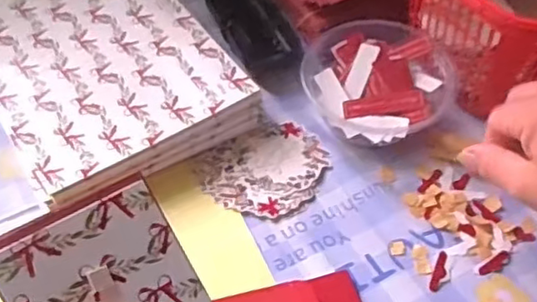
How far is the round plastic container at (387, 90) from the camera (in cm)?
47.7
